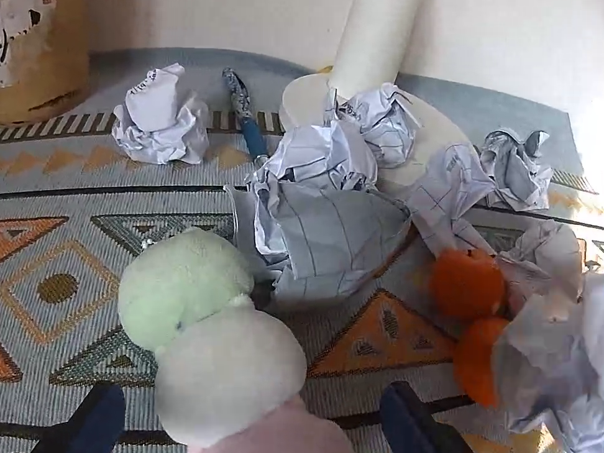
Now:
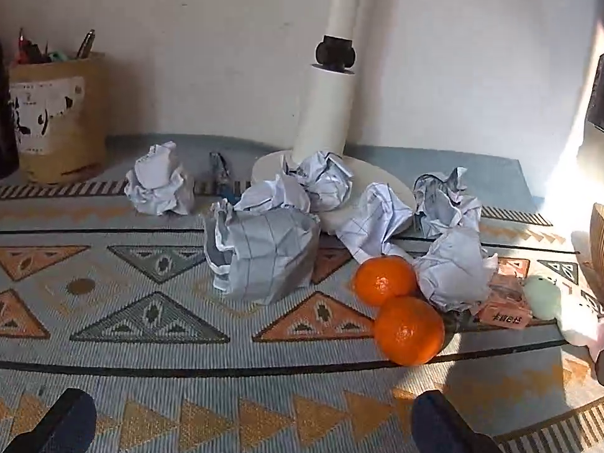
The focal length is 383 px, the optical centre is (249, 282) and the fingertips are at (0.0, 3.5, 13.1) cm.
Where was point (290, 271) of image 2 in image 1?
[360, 283]
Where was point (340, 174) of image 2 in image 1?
[406, 122]
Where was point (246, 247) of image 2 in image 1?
[308, 259]
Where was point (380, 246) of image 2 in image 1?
[452, 224]
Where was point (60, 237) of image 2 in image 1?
[27, 203]
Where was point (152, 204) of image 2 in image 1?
[151, 151]
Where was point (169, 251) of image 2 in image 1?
[177, 223]
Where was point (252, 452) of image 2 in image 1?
out of view
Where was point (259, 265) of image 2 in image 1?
[323, 282]
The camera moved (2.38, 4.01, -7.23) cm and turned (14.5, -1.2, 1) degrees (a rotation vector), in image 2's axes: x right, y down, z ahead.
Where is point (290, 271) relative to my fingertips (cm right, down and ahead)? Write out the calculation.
Match in image 1: (360, 283)
Lens distortion: small
Corrected for the turn = (360, 283) rotated by (-14.5, 1.2, -1) degrees = (373, 380)
Parallax in y = 380 - 271 = 109 px
Pixels from centre = 380 - 282 = 98 px
Depth = (focal length · move down - pixels from centre · move ahead) / parallax = (383 · 4.01 - 98 · (-7.23)) / 109 = (1535.83 - (-708.54)) / 109 = 2244.37 / 109 = 20.6 cm
Right of the camera = (x - centre x) · depth / focal length = (290 - 249) · 20.6 / 383 = 2.2 cm
Down from the camera = (y - centre y) · depth / focal length = (271 - 282) · 20.6 / 383 = -0.6 cm
Offset = (right, down, depth) - fingertips = (2.2, -0.6, 20.6) - (0.0, 3.5, 13.1) = (2.2, -4.1, 7.5) cm
Between the fingers? no
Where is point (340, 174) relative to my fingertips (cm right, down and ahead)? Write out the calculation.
Match in image 1: (406, 122)
Lens distortion: too large to triangulate
Estimated depth ≈ 28.1 cm
Right of the camera ≈ 7.0 cm
Down from the camera ≈ -8.3 cm
Offset = (right, down, depth) - fingertips = (7.0, -8.3, 28.1) - (0.0, 3.5, 13.1) = (7.0, -11.8, 15.0) cm
Between the fingers? no
